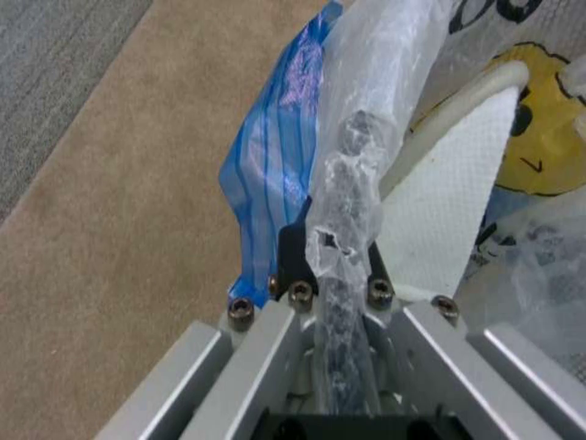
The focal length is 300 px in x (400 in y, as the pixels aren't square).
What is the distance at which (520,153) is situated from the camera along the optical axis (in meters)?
0.170

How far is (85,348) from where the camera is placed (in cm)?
39.7

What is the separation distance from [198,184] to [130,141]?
13.9 centimetres

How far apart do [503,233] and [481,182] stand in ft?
0.199

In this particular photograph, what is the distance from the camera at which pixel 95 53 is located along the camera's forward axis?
23.28 inches

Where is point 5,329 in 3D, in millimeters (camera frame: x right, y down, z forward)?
(-386, 108, 392)

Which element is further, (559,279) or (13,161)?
(13,161)

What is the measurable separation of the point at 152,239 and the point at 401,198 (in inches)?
16.06

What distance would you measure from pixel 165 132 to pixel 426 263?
49.6cm

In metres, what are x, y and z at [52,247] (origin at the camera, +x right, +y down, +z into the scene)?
(-0.361, 0.029, 0.438)

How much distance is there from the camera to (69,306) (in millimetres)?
413

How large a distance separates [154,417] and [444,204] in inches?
6.40

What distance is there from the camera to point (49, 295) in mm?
414

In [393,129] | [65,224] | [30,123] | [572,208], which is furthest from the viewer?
[30,123]

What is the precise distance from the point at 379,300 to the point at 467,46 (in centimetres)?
12.1

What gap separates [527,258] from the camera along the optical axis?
195 mm

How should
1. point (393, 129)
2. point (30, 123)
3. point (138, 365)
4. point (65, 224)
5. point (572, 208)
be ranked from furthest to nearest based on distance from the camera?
point (30, 123) > point (65, 224) > point (138, 365) > point (572, 208) > point (393, 129)

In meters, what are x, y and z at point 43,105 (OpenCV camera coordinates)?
(-0.454, -0.159, 0.532)

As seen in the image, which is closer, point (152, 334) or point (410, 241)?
point (410, 241)

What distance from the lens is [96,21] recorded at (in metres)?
0.622

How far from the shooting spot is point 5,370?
37.5 centimetres

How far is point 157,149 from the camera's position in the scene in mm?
524

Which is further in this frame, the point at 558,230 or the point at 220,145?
the point at 220,145
